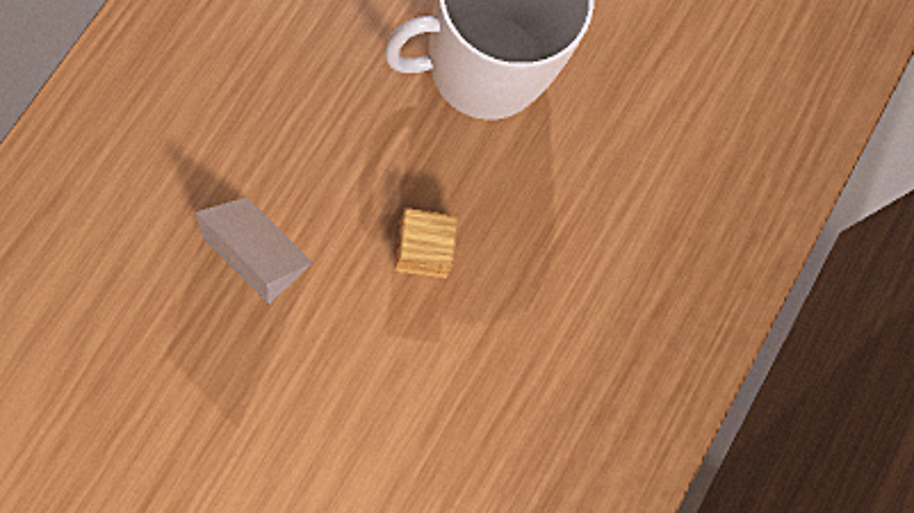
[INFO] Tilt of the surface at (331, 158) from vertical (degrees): 90°
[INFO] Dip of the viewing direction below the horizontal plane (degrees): 73°
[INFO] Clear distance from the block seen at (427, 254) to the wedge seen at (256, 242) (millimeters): 55 millimeters
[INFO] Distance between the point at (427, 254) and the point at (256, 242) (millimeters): 110 millimeters
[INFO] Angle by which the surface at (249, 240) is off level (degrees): 56°
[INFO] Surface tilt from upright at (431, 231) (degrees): 90°
